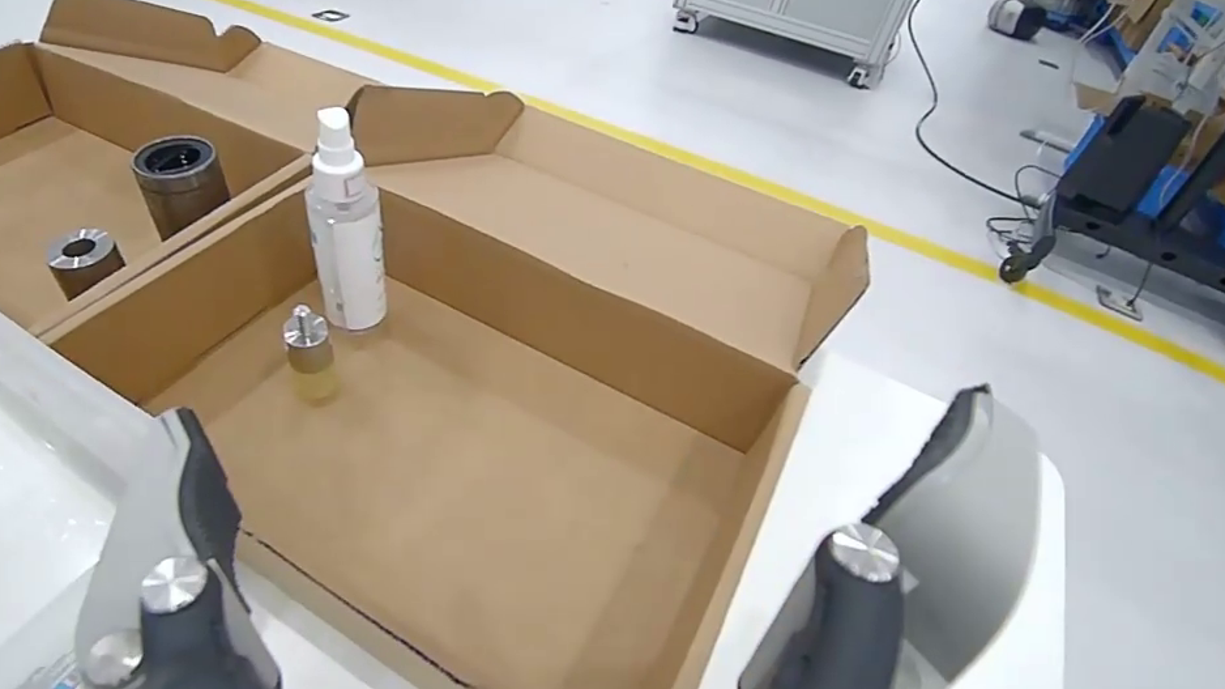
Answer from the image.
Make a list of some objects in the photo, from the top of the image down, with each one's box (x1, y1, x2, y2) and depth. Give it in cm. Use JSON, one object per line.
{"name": "white spray bottle", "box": [307, 107, 387, 332], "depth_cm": 34.0}
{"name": "dark metal cylinder", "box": [132, 136, 230, 239], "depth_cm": 38.9}
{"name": "dark metal cylinder", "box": [48, 227, 124, 299], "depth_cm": 35.6}
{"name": "small glass bottle", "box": [283, 305, 338, 405], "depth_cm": 34.5}

